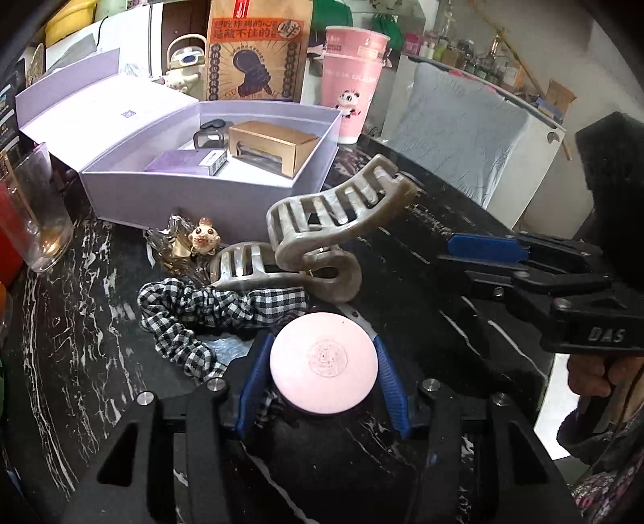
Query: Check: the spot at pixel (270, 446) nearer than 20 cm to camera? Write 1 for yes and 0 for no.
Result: 1
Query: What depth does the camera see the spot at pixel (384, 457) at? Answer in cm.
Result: about 9.6 cm
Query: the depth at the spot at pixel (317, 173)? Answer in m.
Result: about 0.193 m
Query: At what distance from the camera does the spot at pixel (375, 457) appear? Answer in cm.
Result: about 9.6 cm
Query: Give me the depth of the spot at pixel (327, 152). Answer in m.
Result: about 0.222 m
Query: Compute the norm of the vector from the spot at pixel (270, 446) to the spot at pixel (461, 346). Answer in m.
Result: about 0.132 m
